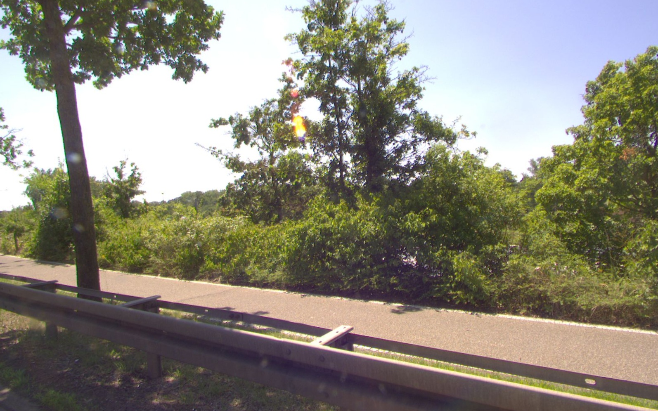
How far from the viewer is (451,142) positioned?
770 cm

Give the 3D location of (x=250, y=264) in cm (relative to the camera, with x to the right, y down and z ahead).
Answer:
(-160, 117, 825)

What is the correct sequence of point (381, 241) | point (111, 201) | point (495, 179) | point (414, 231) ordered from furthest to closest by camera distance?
point (111, 201)
point (495, 179)
point (381, 241)
point (414, 231)

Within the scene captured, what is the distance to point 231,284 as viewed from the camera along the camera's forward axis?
25.8 ft

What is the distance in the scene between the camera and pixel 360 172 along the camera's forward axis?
32.3ft

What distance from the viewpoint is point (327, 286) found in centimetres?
693

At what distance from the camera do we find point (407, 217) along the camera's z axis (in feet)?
21.0

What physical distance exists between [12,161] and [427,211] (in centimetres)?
1543

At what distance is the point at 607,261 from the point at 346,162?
561 centimetres

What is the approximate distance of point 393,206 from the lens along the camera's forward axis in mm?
7069

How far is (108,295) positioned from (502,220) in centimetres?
691

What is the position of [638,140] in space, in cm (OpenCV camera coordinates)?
(529, -106, 703)

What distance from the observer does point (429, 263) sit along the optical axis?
5976 mm

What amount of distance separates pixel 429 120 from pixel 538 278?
342 cm

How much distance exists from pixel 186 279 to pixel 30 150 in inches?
375

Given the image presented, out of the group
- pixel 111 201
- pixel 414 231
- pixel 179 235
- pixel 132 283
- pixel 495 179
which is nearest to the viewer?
pixel 414 231

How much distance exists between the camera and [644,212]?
7545mm

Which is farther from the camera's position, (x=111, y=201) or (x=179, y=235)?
(x=111, y=201)

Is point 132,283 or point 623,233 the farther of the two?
point 132,283

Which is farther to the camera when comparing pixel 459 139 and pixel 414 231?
pixel 459 139

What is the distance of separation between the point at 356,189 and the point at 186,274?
4.38 metres

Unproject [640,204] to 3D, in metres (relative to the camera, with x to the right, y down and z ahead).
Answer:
(5.88, -0.02, 7.72)

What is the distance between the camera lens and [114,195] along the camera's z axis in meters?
20.4
